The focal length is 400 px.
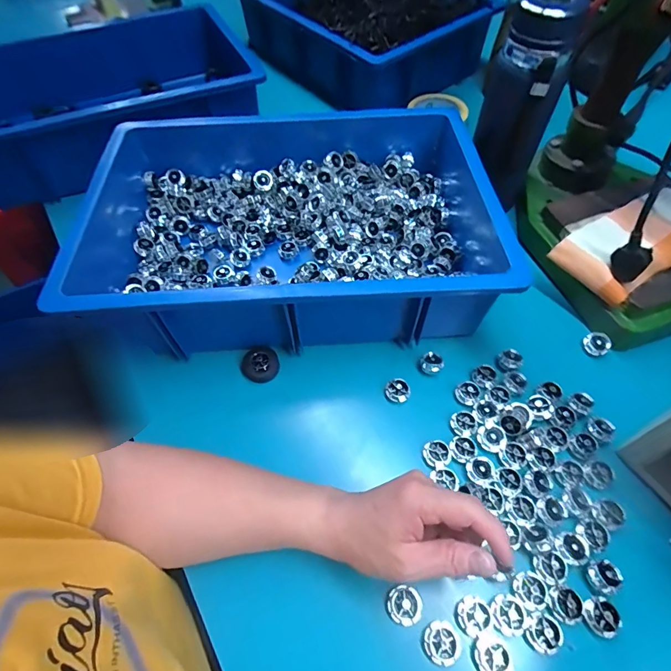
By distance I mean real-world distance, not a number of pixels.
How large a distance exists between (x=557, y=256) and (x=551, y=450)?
0.225 meters

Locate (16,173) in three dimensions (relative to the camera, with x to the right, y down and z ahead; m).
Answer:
(-0.648, -0.331, 0.815)

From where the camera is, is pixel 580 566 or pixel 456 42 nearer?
pixel 580 566

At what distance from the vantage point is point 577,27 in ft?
1.393

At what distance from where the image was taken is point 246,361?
0.442 m

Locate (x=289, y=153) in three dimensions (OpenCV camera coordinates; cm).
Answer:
(-6.7, -26.5, 58.1)

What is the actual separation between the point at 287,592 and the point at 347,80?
2.643ft

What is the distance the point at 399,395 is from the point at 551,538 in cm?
17.6

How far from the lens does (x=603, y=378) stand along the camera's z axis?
0.458 meters

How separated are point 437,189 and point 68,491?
1.766 feet

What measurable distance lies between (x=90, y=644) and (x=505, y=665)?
0.892ft

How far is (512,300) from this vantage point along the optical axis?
455 mm

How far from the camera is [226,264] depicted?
51.2 centimetres

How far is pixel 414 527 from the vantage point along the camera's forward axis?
27.8 cm

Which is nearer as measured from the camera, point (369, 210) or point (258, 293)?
point (258, 293)

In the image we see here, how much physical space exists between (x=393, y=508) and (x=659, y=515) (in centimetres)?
26.6

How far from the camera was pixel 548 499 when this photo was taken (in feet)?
1.147

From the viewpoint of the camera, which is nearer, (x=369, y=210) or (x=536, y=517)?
(x=536, y=517)

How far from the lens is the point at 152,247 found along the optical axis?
0.547 m

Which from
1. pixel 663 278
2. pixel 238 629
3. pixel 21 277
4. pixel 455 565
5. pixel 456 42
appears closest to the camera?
pixel 455 565

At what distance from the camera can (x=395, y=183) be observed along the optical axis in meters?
0.569

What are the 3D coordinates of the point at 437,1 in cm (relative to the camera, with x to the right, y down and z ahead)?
(19.7, -64.9, 77.7)

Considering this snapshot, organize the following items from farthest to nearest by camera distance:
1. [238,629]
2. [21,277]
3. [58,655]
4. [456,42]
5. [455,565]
[21,277] → [456,42] → [238,629] → [455,565] → [58,655]
